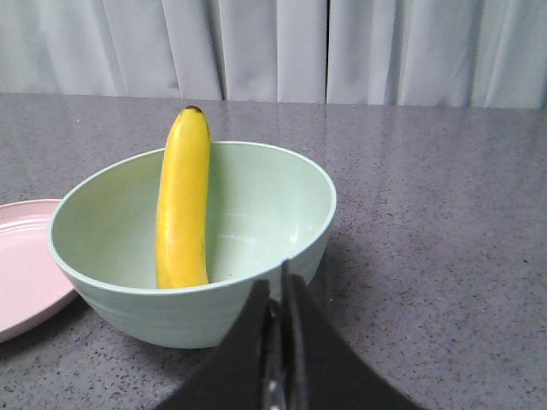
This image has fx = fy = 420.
Work out how far pixel 525,70 is from the camera's viewpoint. about 66.7 centimetres
Pixel 510,352 is how far from the camera? about 29.3 centimetres
what depth is pixel 395,172 at about 52.8 centimetres
At what distance from the camera does pixel 199,306 appear? about 22.6 centimetres
What distance separates pixel 467,357 from the camera? about 29.1 centimetres
Work out how far pixel 525,70 is from pixel 395,172. about 32.7 centimetres
